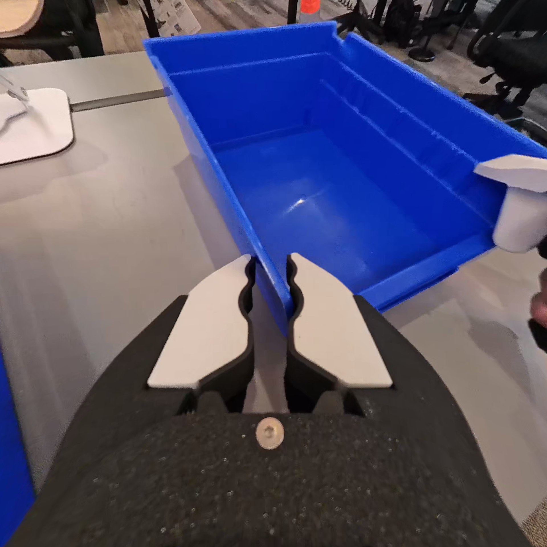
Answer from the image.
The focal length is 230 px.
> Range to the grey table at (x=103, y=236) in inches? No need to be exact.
9
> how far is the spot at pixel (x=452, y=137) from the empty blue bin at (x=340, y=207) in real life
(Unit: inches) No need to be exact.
4
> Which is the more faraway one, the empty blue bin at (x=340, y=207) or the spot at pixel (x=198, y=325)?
empty blue bin at (x=340, y=207)
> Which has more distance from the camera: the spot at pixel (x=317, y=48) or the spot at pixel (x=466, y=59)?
spot at pixel (x=466, y=59)
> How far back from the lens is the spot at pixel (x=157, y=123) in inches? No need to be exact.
13
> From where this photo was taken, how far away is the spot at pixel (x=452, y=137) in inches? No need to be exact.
8
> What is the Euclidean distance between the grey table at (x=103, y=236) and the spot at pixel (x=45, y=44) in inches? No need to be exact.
70
